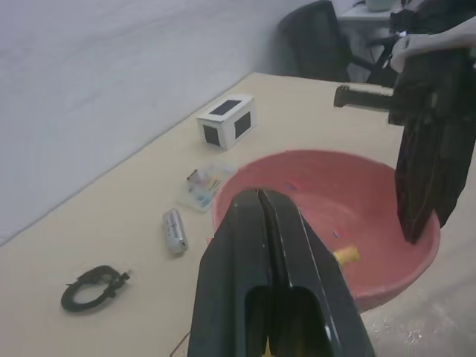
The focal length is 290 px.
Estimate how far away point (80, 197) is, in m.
0.53
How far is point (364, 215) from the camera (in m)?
0.23
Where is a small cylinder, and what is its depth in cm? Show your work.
Location: (175, 231)
Edges: (163, 235), (184, 230)
Apparent span = √((184 − 163)² + (235 − 230)²) = 22 px
True span ≈ 2.9 cm
Distance = focal length × true span ÷ apparent span = 290 × 2.9 ÷ 22 = 38.2 cm
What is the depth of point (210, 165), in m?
0.54
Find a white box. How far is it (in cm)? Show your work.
Location: (228, 121)
Edges: (204, 139), (254, 104)
Apparent span = √((254 − 204)² + (139 − 104)²) = 61 px
True span ≈ 12.1 cm
Distance = focal length × true span ÷ apparent span = 290 × 12.1 ÷ 61 = 57.5 cm
